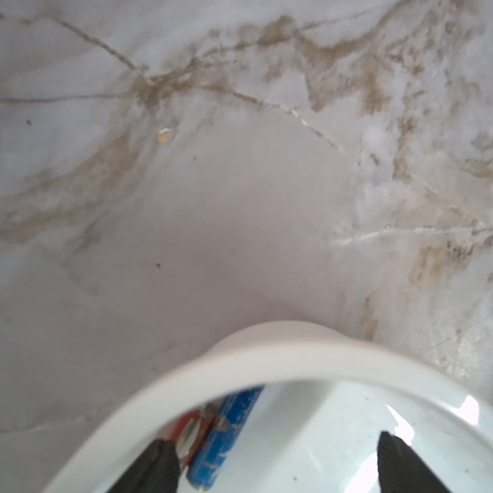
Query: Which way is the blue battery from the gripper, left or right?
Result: left
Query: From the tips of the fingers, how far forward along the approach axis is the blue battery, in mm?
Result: 18 mm
